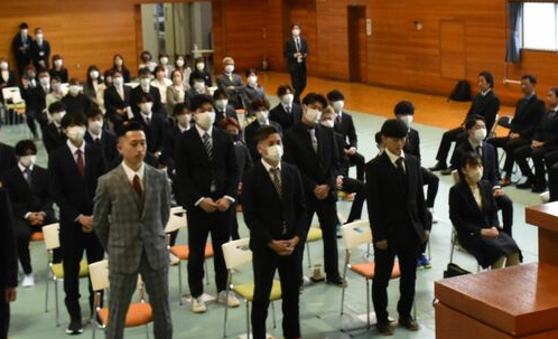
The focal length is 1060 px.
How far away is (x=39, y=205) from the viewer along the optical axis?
1104 cm

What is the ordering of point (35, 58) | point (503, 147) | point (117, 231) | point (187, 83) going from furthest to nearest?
point (35, 58), point (187, 83), point (503, 147), point (117, 231)

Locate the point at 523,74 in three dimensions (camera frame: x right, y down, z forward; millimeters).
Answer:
(5257, -2051, 22357)

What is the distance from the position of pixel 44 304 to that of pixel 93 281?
8.05ft

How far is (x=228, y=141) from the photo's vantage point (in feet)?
34.7

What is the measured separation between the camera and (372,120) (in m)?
21.9

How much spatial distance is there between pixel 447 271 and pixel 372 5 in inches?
762

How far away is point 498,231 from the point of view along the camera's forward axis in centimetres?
916

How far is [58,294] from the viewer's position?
426 inches

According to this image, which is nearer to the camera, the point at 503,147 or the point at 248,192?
the point at 248,192

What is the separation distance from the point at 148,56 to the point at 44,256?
11476mm

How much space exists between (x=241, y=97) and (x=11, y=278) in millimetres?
11595

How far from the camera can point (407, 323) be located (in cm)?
924

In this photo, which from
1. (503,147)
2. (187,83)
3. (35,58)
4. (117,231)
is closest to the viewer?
(117,231)

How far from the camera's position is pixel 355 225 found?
9.76m

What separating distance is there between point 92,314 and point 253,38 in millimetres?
25485

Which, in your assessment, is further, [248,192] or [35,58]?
[35,58]

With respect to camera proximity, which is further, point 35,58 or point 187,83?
point 35,58

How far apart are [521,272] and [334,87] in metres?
24.2

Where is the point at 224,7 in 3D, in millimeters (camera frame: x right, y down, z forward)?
(-1659, -5047, 33198)

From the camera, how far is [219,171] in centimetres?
1047

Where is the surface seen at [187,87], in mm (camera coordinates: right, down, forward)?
(-1645, -1496, 19613)

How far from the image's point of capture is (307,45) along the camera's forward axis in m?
30.5
